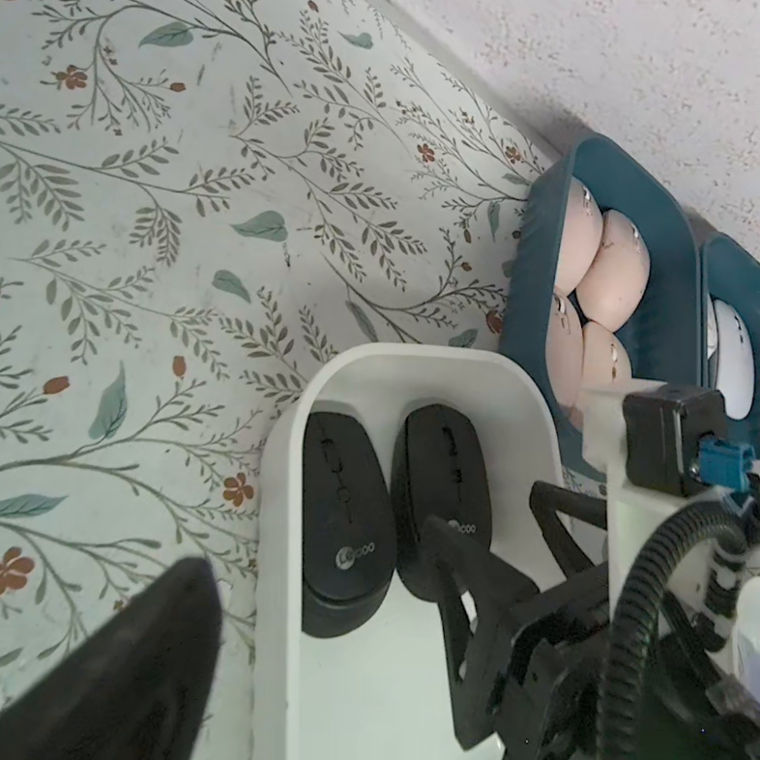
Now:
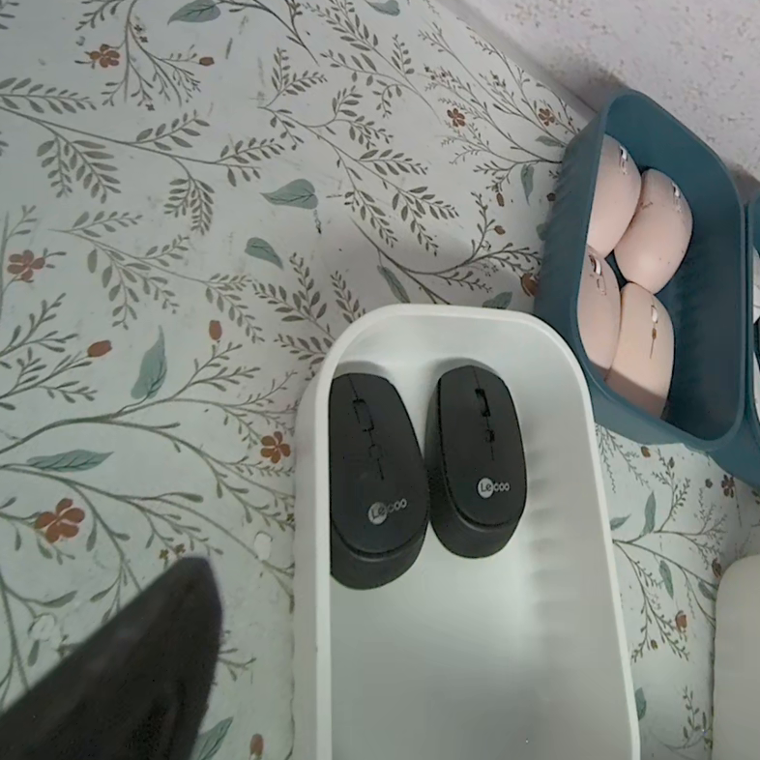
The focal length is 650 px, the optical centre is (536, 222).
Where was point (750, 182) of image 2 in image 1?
[704, 225]
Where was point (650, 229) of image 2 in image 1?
[611, 269]
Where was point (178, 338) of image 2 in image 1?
[140, 375]
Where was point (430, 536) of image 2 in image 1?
[396, 581]
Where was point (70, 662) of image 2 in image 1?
on the gripper
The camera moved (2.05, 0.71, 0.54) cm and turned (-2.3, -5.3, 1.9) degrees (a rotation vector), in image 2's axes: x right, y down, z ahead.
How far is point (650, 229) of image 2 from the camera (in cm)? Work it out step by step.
Match in image 1: (611, 269)
Lens distortion: small
With the camera's turn undone = (611, 269) rotated by (2.3, 5.3, -1.9) degrees = (674, 240)
Disparity in x = 674 - 650 = 24 px
Pixels from centre = 674 - 536 = 138 px
Depth = (focal length * move right - pixels from centre * move ahead) / disparity = (650 * 2.05 - 138 * 0.54) / 24 = (1332.5 - 74.52) / 24 = 1257.98 / 24 = 52.4 cm
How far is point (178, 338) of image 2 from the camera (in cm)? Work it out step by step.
Match in image 1: (140, 375)
Lens distortion: small, but non-square pixels can throw off triangulation
Depth ~ 31.8 cm
